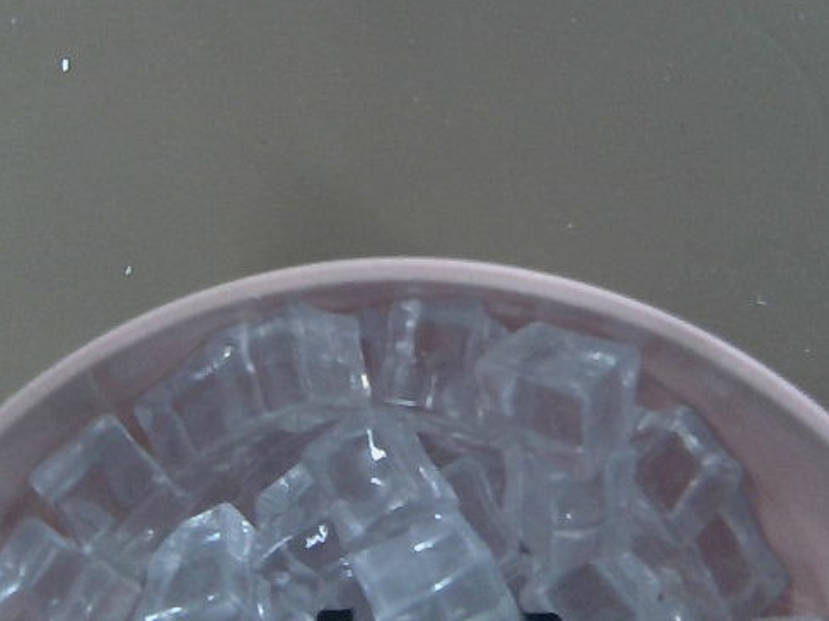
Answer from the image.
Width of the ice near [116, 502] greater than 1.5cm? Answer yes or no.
yes
